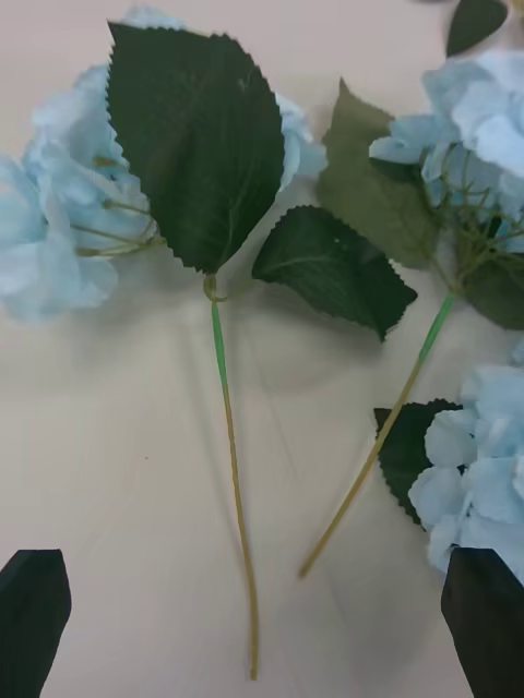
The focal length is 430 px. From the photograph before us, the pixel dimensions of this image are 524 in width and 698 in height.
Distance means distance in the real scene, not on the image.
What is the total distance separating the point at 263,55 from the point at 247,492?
10.25 inches

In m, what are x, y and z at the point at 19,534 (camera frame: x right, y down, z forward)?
(-0.119, 0.092, 0.209)

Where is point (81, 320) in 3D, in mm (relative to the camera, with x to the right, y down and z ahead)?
(-94, -15, 225)

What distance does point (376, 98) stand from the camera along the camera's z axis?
0.273m

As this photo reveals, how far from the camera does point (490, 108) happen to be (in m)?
0.182

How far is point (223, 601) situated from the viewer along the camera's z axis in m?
0.226

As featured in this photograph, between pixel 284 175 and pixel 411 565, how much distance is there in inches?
8.99

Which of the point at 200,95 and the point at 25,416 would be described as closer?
the point at 200,95

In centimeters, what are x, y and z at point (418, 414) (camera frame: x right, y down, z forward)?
(9.6, 4.0, 25.7)

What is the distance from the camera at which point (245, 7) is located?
0.260 metres

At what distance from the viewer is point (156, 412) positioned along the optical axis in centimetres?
22.8

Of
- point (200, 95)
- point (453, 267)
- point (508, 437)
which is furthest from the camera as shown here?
point (453, 267)

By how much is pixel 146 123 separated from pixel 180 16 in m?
0.157

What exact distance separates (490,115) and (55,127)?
0.595 ft

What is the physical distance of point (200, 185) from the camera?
16.3cm

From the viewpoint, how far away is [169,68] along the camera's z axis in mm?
150

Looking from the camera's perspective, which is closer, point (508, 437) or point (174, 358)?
point (508, 437)

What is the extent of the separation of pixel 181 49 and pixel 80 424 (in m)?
0.174

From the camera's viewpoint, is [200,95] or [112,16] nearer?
[200,95]

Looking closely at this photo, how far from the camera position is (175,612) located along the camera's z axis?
0.724 ft

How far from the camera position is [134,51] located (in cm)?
14.8

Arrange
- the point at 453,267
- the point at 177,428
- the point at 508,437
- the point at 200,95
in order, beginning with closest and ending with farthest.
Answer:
1. the point at 200,95
2. the point at 508,437
3. the point at 177,428
4. the point at 453,267

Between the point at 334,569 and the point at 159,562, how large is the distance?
97 millimetres
